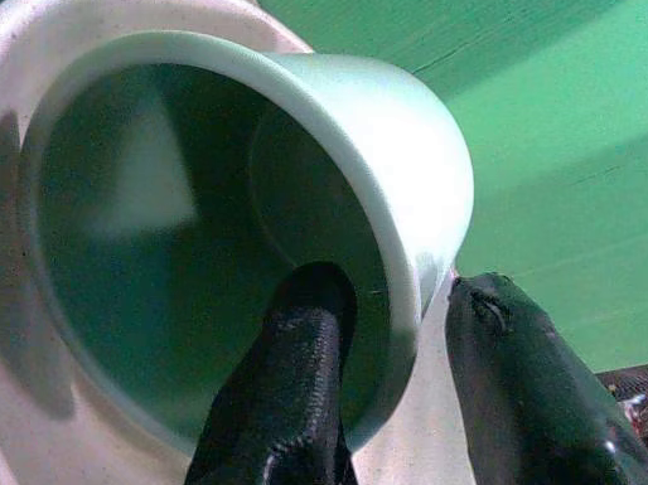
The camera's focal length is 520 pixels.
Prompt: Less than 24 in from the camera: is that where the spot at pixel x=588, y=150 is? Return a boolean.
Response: true

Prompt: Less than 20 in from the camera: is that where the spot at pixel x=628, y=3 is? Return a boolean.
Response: true

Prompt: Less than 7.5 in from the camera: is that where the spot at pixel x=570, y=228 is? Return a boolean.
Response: false

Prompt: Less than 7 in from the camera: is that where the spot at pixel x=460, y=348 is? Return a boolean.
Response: true

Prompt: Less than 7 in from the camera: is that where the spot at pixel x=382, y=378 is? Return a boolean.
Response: true

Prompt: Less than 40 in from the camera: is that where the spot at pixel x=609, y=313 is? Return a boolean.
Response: true

